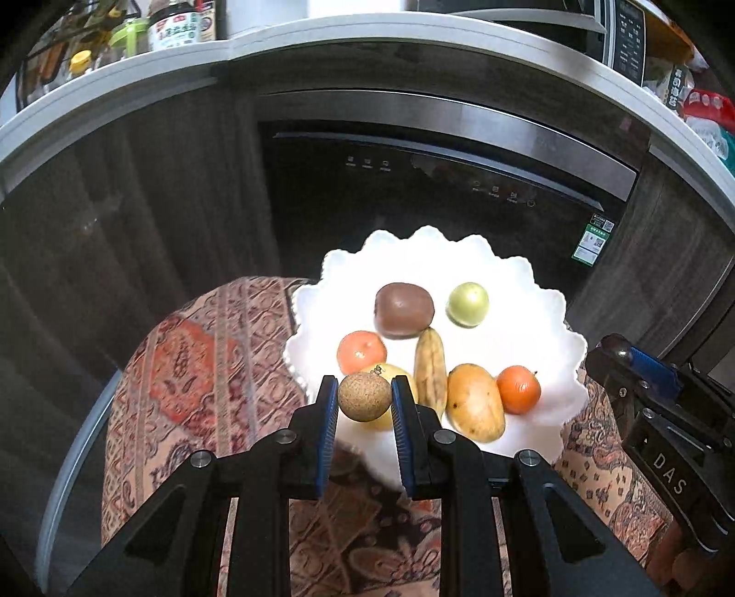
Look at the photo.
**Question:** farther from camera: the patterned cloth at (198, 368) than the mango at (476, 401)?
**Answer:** yes

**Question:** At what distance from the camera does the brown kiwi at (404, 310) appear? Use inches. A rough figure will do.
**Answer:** 11

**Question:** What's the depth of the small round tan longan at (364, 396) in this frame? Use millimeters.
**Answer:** 112

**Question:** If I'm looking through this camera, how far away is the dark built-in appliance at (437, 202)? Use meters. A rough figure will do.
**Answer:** 0.39

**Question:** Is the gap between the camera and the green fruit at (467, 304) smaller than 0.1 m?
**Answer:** no

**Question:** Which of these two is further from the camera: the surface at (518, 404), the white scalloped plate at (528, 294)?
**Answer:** white scalloped plate at (528, 294)

